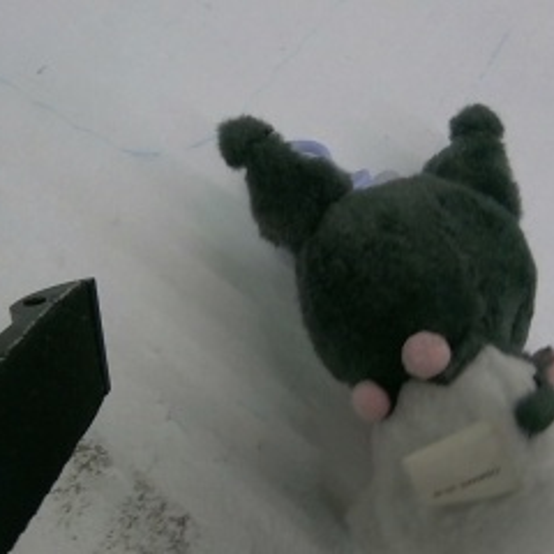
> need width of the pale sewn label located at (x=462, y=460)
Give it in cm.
Looks like 1.4 centimetres.
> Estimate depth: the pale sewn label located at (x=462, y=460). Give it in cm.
The depth is 10.2 centimetres.
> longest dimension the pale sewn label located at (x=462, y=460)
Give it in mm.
Roughly 21 millimetres at its longest.
